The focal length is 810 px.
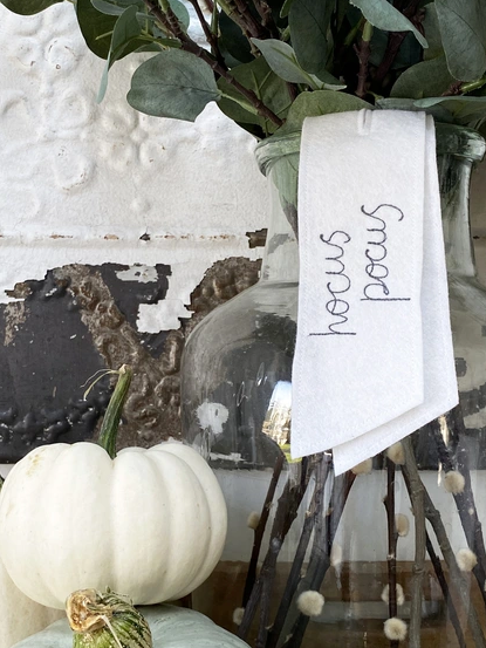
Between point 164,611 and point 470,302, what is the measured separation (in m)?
0.31

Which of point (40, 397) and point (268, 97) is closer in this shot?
point (268, 97)

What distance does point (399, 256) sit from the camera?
0.52 meters

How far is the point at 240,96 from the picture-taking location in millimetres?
592

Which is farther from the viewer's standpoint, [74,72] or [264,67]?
[74,72]

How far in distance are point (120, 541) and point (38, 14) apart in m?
0.55

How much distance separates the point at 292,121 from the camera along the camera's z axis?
56cm

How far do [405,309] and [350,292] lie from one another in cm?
4

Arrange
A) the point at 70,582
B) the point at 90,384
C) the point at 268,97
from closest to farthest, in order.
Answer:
1. the point at 70,582
2. the point at 268,97
3. the point at 90,384

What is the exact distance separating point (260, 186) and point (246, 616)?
43 cm

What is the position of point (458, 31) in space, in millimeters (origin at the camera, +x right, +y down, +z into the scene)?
(124, -168, 483)

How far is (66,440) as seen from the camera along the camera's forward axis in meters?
0.81

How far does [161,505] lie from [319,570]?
13 centimetres

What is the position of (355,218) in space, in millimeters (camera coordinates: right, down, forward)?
(73, -68, 536)

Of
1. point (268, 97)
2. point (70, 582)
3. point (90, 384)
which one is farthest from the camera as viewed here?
point (90, 384)

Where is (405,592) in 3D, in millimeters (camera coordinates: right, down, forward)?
(114, 188, 556)

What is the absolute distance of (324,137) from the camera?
1.78 ft

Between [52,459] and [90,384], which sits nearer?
[52,459]

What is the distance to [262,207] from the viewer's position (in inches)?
32.7

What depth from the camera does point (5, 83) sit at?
2.69 ft

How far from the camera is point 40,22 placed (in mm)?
818

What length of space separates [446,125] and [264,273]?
20 cm

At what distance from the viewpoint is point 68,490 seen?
1.66 ft
